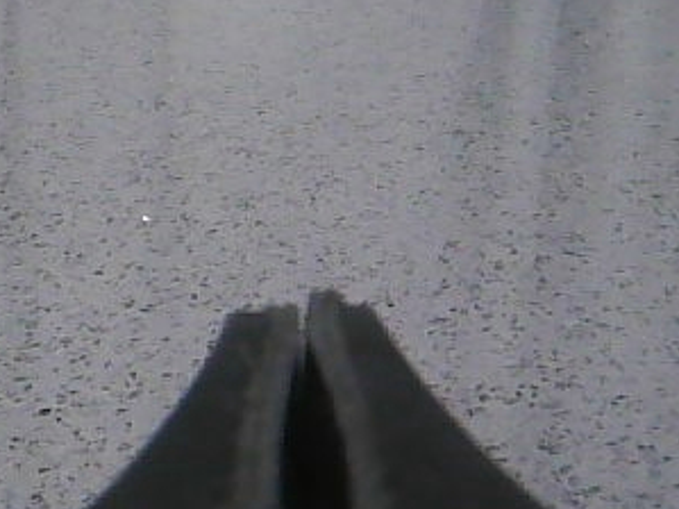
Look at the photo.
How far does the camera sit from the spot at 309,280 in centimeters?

31.6cm

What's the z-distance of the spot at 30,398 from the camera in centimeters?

26.9cm

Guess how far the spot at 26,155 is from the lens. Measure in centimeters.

39.6cm

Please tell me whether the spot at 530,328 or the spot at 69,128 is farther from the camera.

the spot at 69,128

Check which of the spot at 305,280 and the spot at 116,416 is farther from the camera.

the spot at 305,280

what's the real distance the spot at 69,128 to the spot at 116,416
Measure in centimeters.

18.4cm

